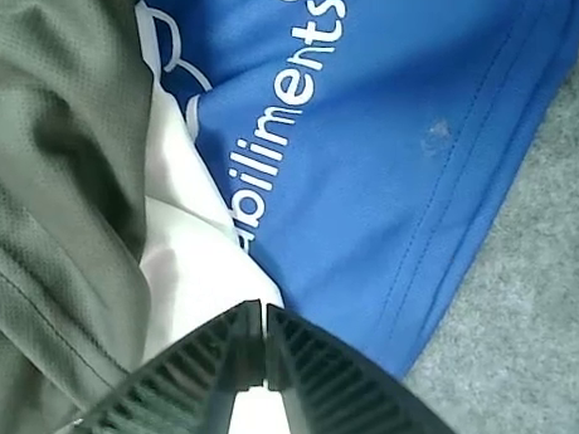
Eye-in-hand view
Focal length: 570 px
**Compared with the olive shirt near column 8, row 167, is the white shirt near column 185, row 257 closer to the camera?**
no

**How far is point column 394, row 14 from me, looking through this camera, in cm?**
approximately 18.7 centimetres

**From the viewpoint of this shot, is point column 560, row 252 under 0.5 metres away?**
yes

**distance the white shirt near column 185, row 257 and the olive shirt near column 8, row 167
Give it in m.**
approximately 0.069 metres

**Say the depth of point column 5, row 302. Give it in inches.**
approximately 7.0 inches

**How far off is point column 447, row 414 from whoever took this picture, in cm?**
approximately 22.4 centimetres

